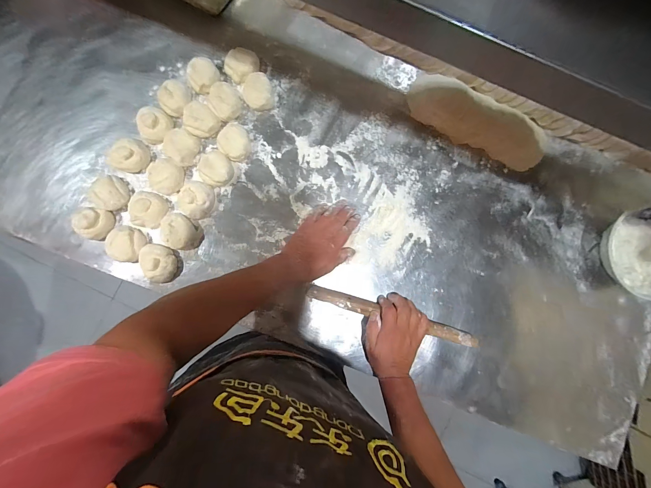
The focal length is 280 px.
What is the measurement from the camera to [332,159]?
1.699ft

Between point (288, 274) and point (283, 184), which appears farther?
point (283, 184)

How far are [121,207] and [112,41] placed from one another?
27.6 cm

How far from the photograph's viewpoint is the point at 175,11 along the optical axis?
49.2cm

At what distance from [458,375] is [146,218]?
61.7cm

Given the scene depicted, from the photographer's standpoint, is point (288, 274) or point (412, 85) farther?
point (412, 85)

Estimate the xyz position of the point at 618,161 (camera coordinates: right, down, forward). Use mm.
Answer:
(542, -152, 525)

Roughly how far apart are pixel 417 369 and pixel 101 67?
2.468 feet

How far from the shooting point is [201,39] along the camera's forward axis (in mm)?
502

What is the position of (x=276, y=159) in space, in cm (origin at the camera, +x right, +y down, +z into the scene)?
(-8.9, -15.3, 51.3)

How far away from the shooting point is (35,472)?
0.135 m

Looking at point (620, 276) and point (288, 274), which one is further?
point (620, 276)

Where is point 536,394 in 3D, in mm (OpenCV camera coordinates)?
(388, 277, 523)

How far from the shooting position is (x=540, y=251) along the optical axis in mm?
540

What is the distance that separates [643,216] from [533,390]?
0.366 meters

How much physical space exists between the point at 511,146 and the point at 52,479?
677 millimetres

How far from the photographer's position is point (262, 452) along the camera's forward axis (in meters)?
0.203

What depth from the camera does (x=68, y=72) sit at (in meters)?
0.467

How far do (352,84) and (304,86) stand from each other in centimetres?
8.8

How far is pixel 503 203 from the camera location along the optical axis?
1.768 feet

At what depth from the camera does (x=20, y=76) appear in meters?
0.460
